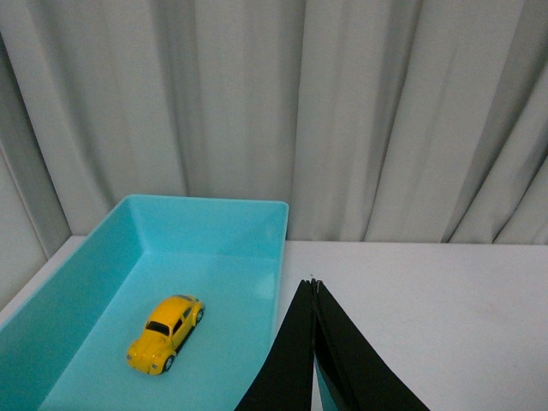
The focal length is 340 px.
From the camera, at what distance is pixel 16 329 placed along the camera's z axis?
31.4cm

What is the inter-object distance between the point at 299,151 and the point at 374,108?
113 mm

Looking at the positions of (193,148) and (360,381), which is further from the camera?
(193,148)

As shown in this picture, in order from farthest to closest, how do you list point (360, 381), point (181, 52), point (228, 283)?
point (228, 283) → point (181, 52) → point (360, 381)

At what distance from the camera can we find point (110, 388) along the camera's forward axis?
0.36 meters

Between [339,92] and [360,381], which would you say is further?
[339,92]

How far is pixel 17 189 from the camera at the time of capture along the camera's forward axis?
0.47m

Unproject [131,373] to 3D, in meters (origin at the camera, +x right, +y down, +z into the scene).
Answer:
(-0.155, 0.178, 0.369)

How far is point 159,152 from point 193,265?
0.17 m

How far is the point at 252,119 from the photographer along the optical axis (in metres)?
0.46

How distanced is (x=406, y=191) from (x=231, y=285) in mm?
296

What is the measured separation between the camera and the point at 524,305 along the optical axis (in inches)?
18.44

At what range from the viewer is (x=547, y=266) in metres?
0.53

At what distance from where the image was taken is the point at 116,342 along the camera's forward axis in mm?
403

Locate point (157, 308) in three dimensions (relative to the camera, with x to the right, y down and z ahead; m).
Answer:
(-0.136, 0.115, 0.398)

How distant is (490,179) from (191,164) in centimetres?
44.5

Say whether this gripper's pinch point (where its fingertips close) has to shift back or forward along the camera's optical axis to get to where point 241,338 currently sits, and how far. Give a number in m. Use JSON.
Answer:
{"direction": "forward", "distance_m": 0.308}

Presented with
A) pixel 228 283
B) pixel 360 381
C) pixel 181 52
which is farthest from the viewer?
pixel 228 283

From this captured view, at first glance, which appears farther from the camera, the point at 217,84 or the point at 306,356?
the point at 217,84

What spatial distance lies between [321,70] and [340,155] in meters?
0.12

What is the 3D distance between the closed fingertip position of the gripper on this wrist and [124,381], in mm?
350

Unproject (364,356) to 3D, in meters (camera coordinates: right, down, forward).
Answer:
(0.018, 0.030, 0.069)

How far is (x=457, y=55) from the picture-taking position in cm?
40.3

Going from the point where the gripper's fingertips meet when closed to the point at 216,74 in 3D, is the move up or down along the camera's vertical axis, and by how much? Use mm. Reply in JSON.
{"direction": "up", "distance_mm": 190}

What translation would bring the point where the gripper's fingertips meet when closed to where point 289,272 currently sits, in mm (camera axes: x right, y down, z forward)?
(15, 72, 413)

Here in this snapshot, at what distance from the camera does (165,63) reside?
0.42 metres

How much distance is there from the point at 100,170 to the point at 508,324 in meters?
0.61
